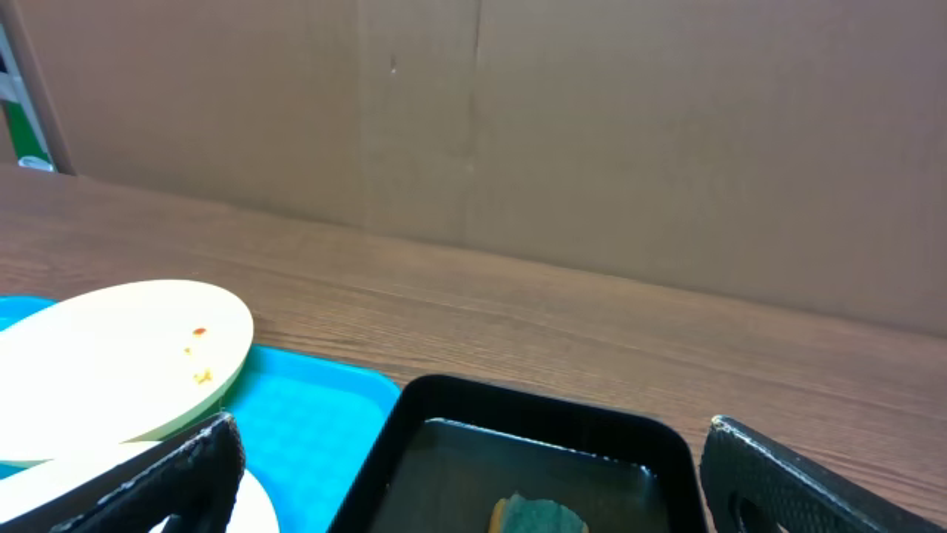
Prompt: Do I correct left or right to get aligned with the plate seen at (123,360)?
Response: Left

Prompt: Is the tray seen at (311,404) left or right of the gripper, and by how much? Give it in centimetres.
Response: Left: 11.9 centimeters

